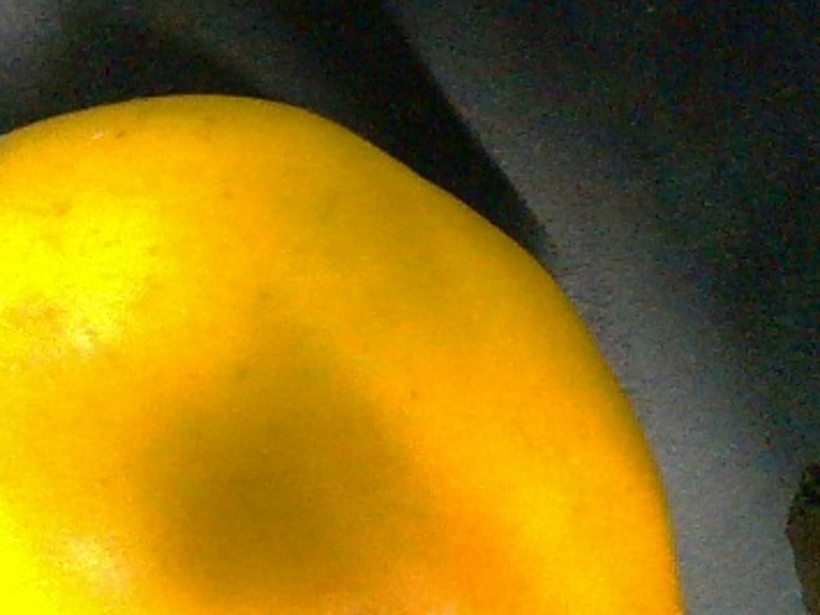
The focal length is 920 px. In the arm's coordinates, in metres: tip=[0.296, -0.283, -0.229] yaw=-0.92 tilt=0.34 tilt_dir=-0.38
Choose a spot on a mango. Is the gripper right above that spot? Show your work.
Mango: at (269, 505)
Spot straight below the gripper: (390, 490)
Gap right in the picture ~ -0.020 m
Gap up in the picture ~ 0.017 m
Picture right, in the arm's axes = (cos(yaw), sin(yaw)) = (cos(-0.92), sin(-0.92)) = (0.606, -0.796)
Picture up, in the arm's axes = (-sin(yaw), cos(yaw)) = (0.796, 0.606)
Move = gap right * picture right + gap up * picture up = -0.020 * (0.606, -0.796) + 0.017 * (0.796, 0.606) = (0.001, 0.026) m
Goal = tip + move = (0.296, -0.283) + (0.001, 0.026) = (0.297, -0.257) m
Distance to move = sqrt(0.001**2 + 0.026**2) = 0.026 m
Lined up (within 0.02 m)? 0.026 >= 0.02, so no
